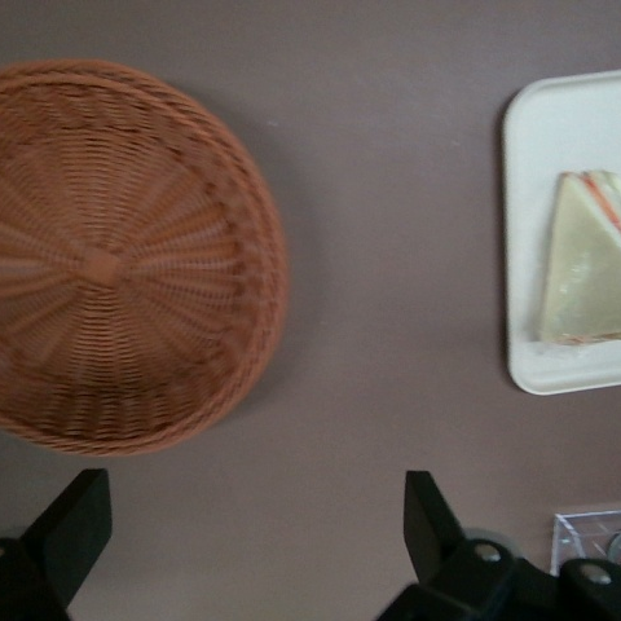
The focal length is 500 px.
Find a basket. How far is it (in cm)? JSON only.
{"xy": [86, 252], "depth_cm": 40.1}
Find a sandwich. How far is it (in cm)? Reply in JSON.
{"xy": [612, 285], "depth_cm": 37.8}
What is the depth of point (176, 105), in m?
0.337
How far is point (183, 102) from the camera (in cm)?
33.6
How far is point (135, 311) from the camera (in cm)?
41.4
